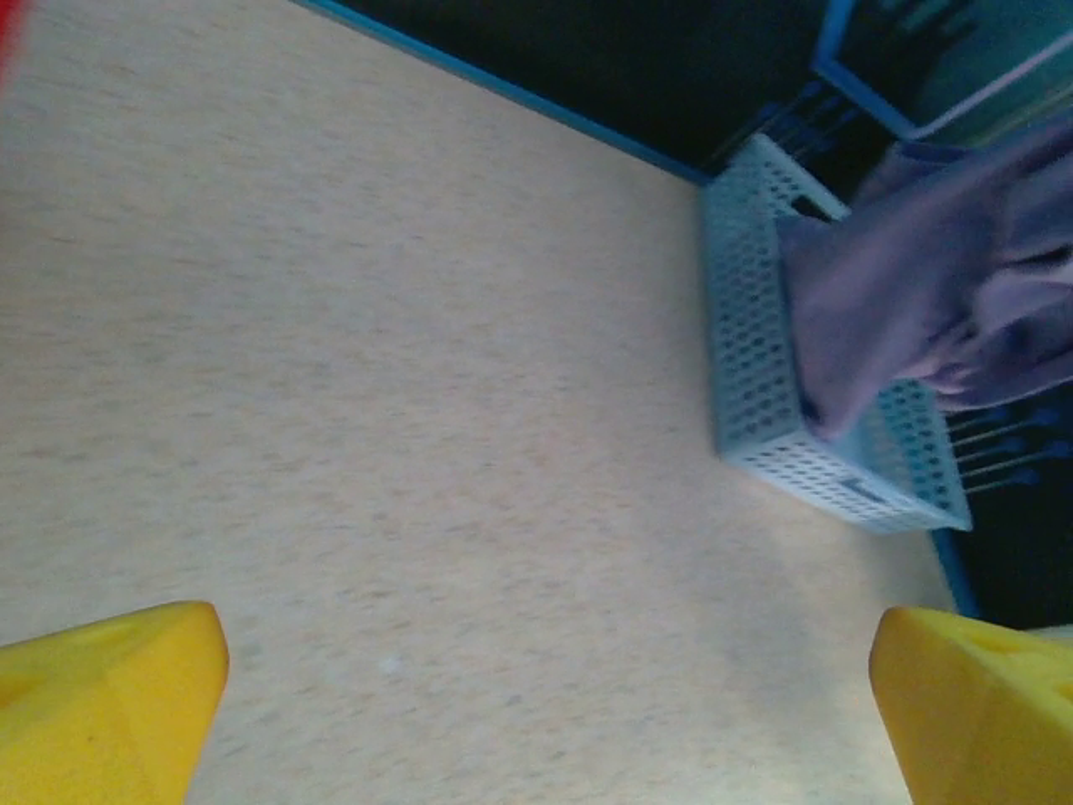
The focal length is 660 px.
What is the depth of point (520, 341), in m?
0.439
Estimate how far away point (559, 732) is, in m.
0.345
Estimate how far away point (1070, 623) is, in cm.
66.3
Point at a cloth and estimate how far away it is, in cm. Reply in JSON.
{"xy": [941, 285], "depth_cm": 42.2}
